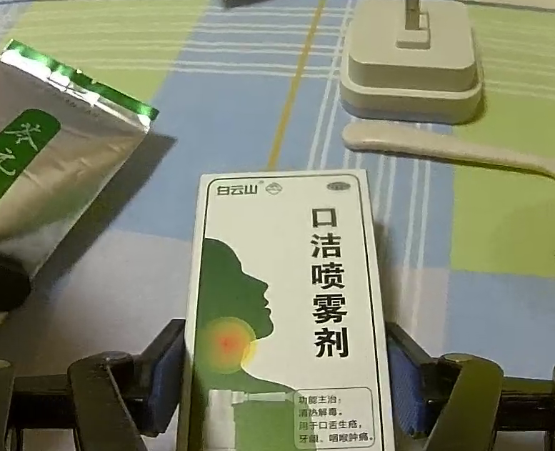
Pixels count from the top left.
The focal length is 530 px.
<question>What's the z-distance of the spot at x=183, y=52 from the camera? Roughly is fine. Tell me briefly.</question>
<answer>From the viewpoint of this photo, the spot at x=183, y=52 is 277 millimeters away.</answer>
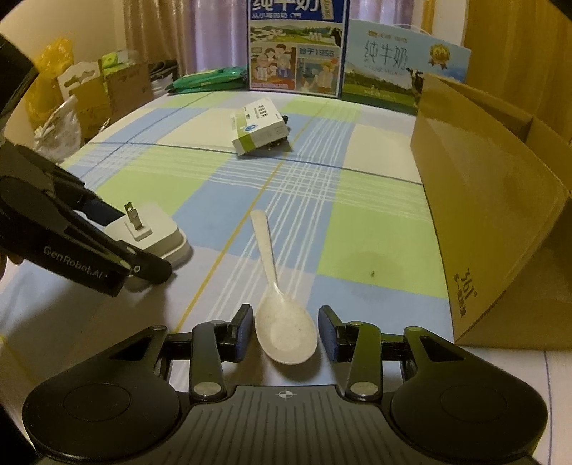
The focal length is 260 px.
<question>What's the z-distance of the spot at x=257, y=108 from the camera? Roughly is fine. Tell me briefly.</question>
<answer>From the viewpoint of this photo, the spot at x=257, y=108 is 358 millimeters away.</answer>
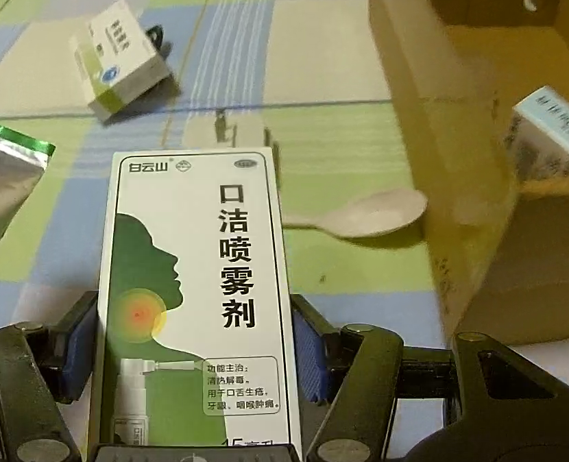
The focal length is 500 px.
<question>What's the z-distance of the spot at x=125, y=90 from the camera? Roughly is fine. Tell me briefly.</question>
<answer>From the viewpoint of this photo, the spot at x=125, y=90 is 385 millimeters away.</answer>
